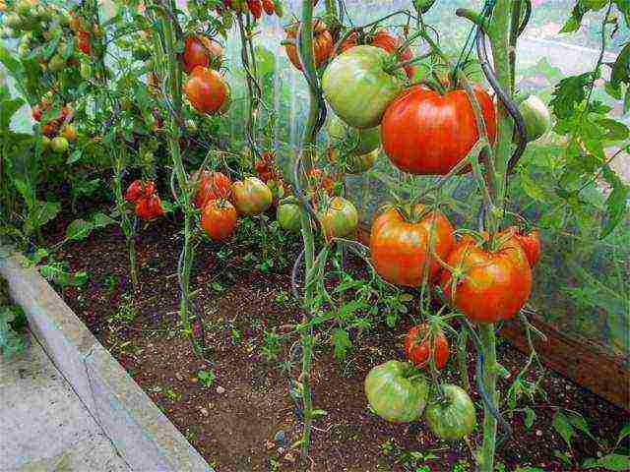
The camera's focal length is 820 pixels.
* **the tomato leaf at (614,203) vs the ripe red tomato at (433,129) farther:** the tomato leaf
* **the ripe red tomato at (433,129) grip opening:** 90 mm
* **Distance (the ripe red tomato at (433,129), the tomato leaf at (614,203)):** 357 mm
